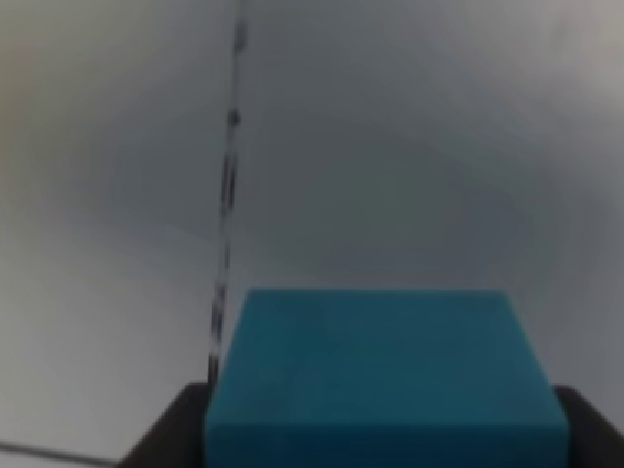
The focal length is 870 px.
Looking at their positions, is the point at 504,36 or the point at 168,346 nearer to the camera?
the point at 504,36

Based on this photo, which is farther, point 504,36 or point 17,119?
point 17,119

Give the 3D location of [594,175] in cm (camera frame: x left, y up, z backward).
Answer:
(-6.8, 1.4, -20.7)

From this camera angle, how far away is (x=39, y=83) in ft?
0.744

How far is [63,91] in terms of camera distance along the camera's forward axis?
0.226 metres

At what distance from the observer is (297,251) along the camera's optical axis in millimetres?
229

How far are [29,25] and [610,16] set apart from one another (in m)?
0.141

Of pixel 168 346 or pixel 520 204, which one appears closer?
pixel 520 204

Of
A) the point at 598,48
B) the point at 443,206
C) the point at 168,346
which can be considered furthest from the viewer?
the point at 168,346

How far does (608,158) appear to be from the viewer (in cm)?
20.5

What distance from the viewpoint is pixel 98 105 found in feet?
0.742

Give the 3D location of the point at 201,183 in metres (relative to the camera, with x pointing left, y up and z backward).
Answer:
(0.029, 0.013, -0.228)

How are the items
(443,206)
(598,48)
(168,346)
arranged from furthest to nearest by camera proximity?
(168,346) → (443,206) → (598,48)

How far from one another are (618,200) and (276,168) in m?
0.085

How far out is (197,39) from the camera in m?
0.217

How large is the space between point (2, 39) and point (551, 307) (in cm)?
15.5

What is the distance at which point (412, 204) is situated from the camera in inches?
8.61

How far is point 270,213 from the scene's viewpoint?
0.227 m

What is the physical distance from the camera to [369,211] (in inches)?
8.72

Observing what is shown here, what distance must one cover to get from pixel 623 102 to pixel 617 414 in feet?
0.266

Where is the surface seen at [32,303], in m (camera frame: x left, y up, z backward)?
(0.077, -0.019, -0.248)

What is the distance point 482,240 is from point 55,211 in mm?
114
